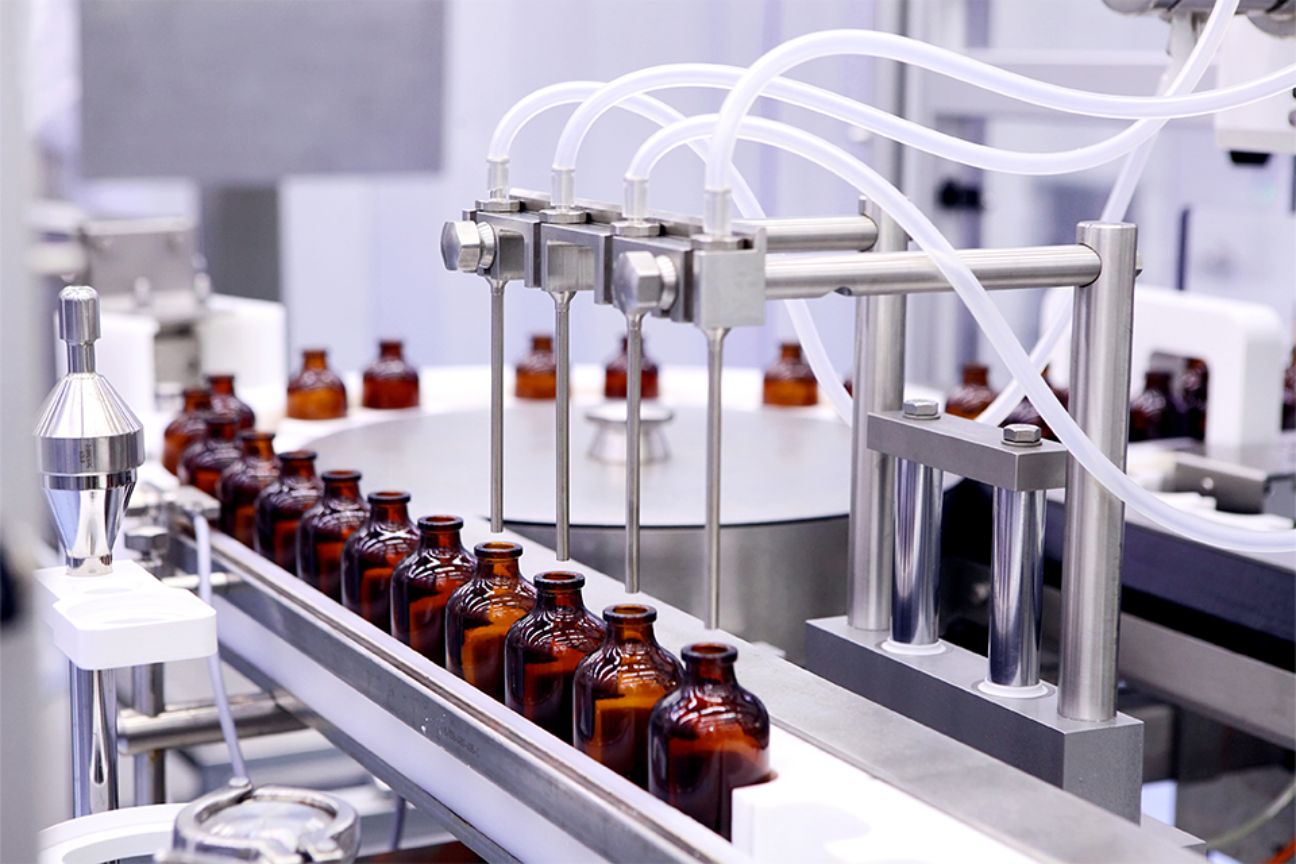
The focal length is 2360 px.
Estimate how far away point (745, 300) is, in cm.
79.4
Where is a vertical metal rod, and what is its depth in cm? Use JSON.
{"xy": [1086, 493], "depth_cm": 89.7}
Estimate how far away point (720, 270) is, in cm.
78.9
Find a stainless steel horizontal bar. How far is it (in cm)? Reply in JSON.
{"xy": [925, 272], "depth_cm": 85.1}
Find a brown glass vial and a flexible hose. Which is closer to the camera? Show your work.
Brown glass vial: at (708, 739), depth ≈ 81.9 cm
Flexible hose: at (213, 659), depth ≈ 104.3 cm
Compare the depths: 81.9 < 104.3
Answer: brown glass vial
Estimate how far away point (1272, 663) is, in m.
1.218
